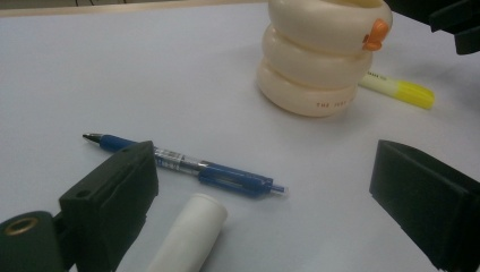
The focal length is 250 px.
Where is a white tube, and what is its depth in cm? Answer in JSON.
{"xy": [189, 241], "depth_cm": 12.0}
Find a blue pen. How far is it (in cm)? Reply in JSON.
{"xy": [240, 181], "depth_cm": 16.5}
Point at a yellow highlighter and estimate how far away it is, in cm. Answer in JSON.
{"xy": [405, 91], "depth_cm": 27.8}
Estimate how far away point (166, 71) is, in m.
0.264
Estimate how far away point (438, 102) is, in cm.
29.3
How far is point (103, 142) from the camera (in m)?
0.173
